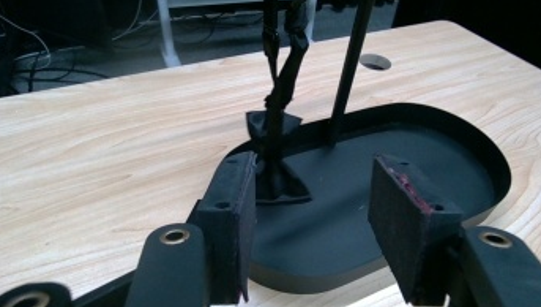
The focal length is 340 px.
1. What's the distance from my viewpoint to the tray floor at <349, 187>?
33.0 cm.
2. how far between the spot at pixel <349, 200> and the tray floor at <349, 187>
1.5 cm.
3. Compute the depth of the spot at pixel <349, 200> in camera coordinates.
31.9 cm.
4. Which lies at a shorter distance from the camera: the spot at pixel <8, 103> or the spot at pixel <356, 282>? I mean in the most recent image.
The spot at pixel <356, 282>.
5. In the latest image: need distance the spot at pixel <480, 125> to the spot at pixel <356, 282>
28.3 cm.
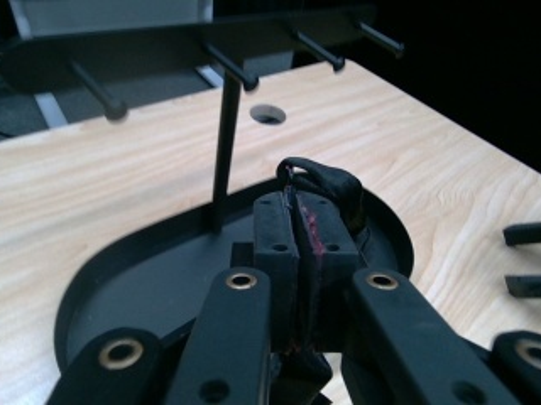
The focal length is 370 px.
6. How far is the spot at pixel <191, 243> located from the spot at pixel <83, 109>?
137.4 cm.
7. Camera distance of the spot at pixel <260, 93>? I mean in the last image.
52.6 cm.
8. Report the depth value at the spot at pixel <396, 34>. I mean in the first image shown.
59.2 cm.
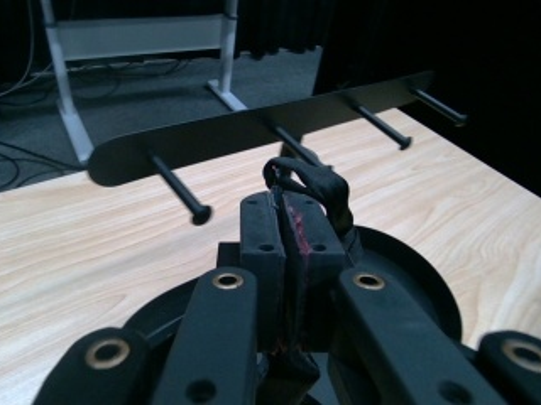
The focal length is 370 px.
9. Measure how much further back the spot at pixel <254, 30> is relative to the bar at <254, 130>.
197.8 cm.
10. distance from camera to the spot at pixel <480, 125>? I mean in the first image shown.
41.8 cm.
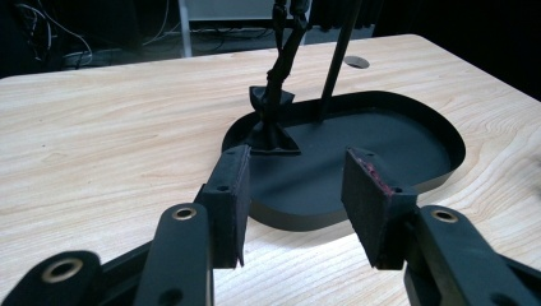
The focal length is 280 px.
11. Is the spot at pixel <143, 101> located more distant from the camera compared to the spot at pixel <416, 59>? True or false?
False.
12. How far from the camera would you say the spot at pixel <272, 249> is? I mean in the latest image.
24.4 cm.
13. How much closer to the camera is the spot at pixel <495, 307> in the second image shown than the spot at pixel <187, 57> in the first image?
136.7 cm.
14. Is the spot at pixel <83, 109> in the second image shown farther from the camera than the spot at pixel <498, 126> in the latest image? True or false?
True.
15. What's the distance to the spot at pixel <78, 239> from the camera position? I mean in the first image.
27.8 cm.
